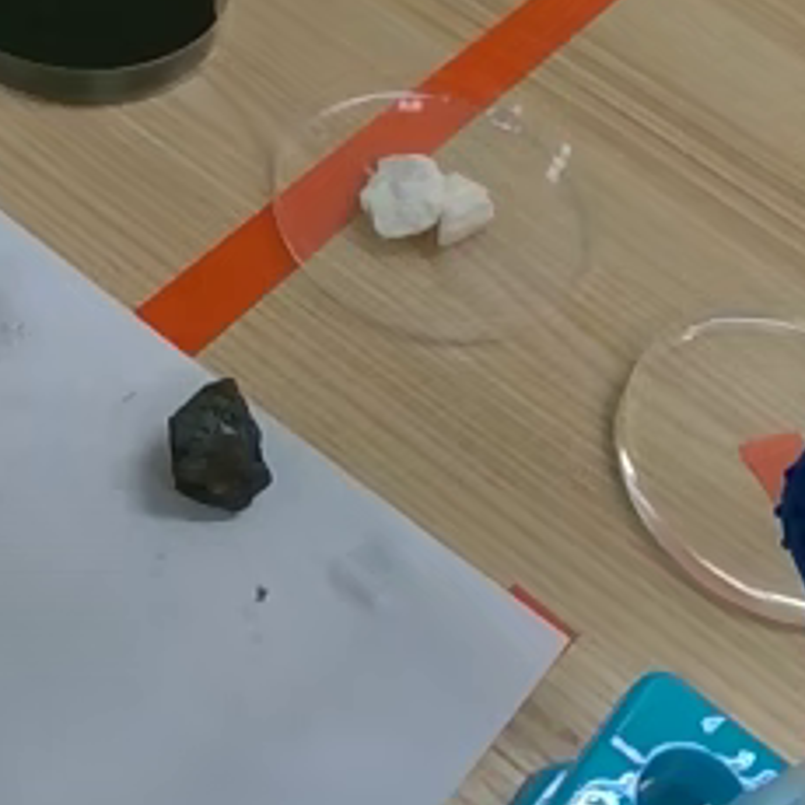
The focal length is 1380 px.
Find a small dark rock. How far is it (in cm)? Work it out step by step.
Location: (218, 467)
Endpoints: (189, 402), (242, 508)
Size in pixels = sqrt((242 - 189)^2 + (508 - 402)^2) = 119 px
Real size ≈ 2.7 cm
Distance from the camera = focal length * real size / size in pixels = 1380 * 2.7 / 119 = 31.3 cm
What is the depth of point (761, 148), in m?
0.418
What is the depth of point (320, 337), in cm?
34.6
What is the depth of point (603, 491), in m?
0.336
